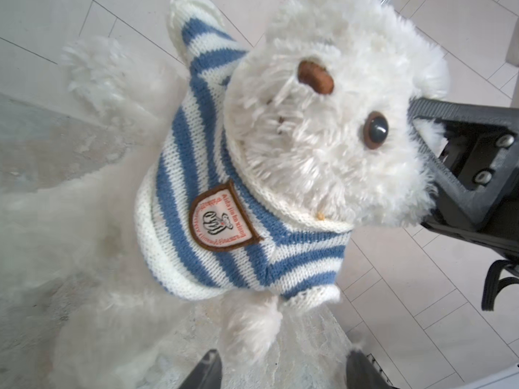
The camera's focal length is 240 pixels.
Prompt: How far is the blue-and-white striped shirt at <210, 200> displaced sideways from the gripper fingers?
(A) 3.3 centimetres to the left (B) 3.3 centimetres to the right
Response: (A)

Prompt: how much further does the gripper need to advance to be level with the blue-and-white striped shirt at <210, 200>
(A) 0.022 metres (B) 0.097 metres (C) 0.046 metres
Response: (C)

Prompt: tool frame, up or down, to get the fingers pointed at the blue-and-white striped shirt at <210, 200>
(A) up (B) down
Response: (A)

